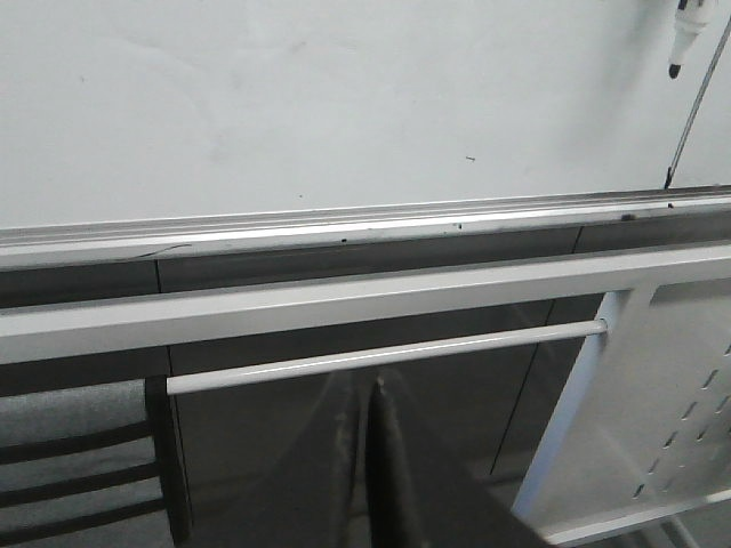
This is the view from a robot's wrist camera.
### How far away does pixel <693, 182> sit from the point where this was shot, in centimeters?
34.1 cm

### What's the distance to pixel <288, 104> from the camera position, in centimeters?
24.3 cm

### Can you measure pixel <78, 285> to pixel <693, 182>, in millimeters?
345 mm

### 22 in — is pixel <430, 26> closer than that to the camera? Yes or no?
yes

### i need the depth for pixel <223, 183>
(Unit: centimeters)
25.7 cm

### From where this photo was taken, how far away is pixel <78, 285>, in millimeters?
267 mm

